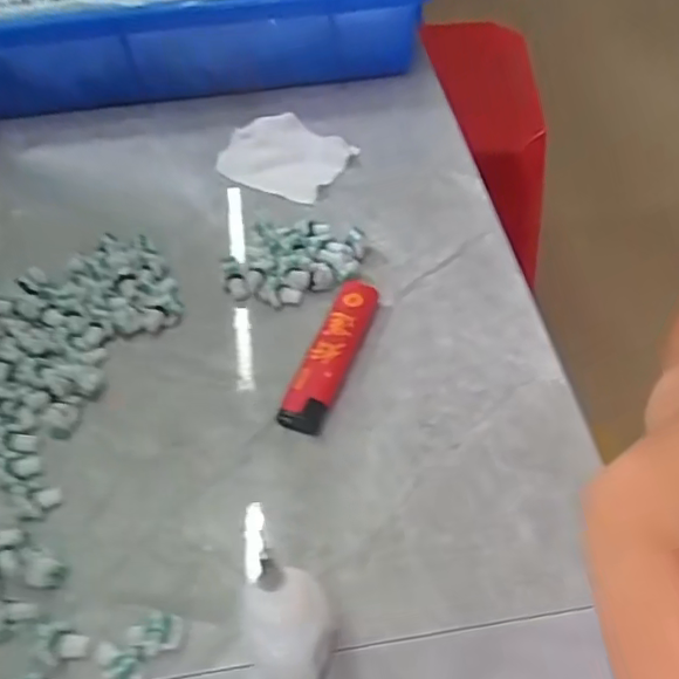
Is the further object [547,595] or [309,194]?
[309,194]

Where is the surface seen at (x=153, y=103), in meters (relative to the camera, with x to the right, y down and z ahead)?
(-0.118, -0.150, 0.434)

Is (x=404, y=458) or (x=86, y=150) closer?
(x=404, y=458)

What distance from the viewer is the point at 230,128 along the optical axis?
401 mm

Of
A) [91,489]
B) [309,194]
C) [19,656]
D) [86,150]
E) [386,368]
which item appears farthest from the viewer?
[86,150]

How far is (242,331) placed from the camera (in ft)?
1.010

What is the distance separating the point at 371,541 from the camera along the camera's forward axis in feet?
0.804

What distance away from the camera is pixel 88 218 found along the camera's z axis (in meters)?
0.370

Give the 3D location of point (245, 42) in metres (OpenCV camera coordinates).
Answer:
(-0.055, -0.174, 0.403)

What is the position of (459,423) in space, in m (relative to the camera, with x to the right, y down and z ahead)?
(0.049, 0.034, 0.275)

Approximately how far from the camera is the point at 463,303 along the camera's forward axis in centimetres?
31.5

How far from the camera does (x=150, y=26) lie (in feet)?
1.253

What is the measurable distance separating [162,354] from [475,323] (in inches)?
5.65

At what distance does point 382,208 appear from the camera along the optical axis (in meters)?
0.362

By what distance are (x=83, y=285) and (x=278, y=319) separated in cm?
9.5

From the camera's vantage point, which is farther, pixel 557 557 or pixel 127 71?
pixel 127 71

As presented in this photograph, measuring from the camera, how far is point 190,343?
30.8 centimetres

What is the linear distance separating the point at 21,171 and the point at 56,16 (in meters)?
0.088

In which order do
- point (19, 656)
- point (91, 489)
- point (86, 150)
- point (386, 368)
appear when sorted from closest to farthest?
point (19, 656) → point (91, 489) → point (386, 368) → point (86, 150)

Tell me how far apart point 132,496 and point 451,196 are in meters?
0.220

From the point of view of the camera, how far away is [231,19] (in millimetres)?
384

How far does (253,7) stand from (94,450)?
0.260m

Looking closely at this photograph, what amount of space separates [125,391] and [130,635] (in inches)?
4.20
